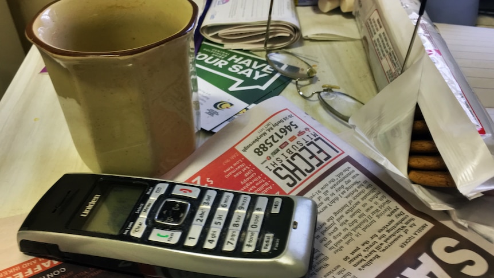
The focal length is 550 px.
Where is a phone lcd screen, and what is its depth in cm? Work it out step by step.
Position in the image: (113, 209)
Endpoints: (91, 231), (136, 186)
Span in the image = √((136 - 91)² + (231 - 186)²) = 64 px
Physical span ≈ 3.0 cm
Depth = focal length × physical span / span in the image = 550 × 3.0 / 64 = 25.8 cm
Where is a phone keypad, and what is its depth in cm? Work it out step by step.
Position in the image: (212, 227)
Endpoints: (139, 214), (278, 213)
Span in the image = √((278 - 139)² + (214 - 213)²) = 139 px
Physical span ≈ 6.5 cm
Depth = focal length × physical span / span in the image = 550 × 6.5 / 139 = 25.7 cm
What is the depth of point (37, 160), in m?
0.316
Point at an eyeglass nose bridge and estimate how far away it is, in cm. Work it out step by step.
Position in the image: (317, 92)
Endpoints: (297, 89), (339, 87)
Span in the image = √((339 - 297)² + (89 - 87)²) = 42 px
Physical span ≈ 2.9 cm
Depth = focal length × physical span / span in the image = 550 × 2.9 / 42 = 38.0 cm
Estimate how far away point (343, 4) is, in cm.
46.7
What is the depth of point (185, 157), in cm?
31.0
